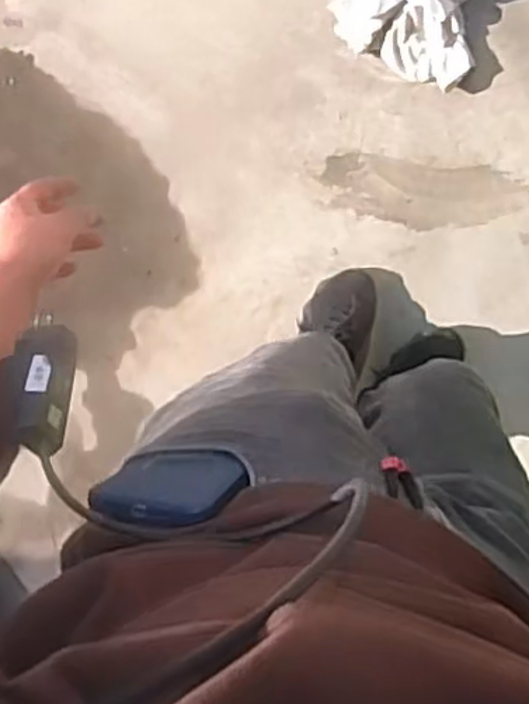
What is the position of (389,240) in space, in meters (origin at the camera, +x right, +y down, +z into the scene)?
(0.193, -0.175, 1.287)

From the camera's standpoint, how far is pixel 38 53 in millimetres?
1256

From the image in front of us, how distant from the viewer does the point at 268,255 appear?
1.30 meters

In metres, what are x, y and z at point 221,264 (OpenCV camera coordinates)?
(-0.069, -0.140, 1.303)

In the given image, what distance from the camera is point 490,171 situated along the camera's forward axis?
1252 millimetres

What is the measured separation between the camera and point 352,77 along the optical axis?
48.31 inches

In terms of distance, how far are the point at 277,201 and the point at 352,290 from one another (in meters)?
0.18

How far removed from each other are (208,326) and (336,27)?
0.50 m

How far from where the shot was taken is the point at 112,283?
1.29 m

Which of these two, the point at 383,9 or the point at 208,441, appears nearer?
the point at 208,441

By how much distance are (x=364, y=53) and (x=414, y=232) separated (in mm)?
286

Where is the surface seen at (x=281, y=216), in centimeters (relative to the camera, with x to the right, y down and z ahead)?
(2.6, -21.3, 128.5)

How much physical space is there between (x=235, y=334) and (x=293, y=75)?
1.361 ft

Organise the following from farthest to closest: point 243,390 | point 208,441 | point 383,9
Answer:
point 383,9, point 243,390, point 208,441

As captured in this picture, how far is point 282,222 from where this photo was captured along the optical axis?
4.219ft

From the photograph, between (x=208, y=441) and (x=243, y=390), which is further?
(x=243, y=390)

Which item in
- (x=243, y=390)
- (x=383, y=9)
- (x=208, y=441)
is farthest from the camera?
(x=383, y=9)

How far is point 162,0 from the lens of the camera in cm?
123.1

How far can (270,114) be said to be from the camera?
125.5cm

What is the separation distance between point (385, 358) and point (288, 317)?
158 millimetres

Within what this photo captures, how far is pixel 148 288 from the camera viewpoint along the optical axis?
4.273 ft

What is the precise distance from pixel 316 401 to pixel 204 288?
0.73m
